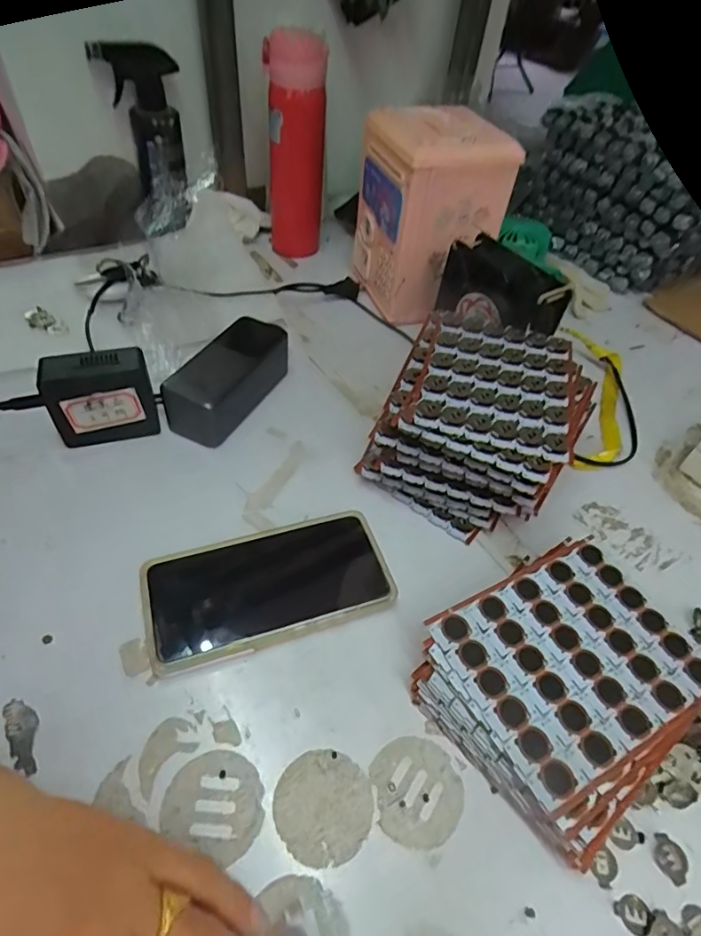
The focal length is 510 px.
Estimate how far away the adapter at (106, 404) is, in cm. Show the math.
Endpoints: (43, 405), (152, 387)
Physical span ≈ 9.0 cm
Span in pixels = √((152 − 43)² + (405 − 387)²) = 110 px
Depth = focal length × physical span ÷ span in pixels = 510 × 9.0 ÷ 110 = 41.7 cm
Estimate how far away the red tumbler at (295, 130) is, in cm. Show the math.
Endpoints: (294, 27), (294, 259)
Physical span ≈ 28.4 cm
Span in pixels = 259 − 27 = 232 px
Depth = focal length × physical span ÷ span in pixels = 510 × 28.4 ÷ 232 = 62.4 cm
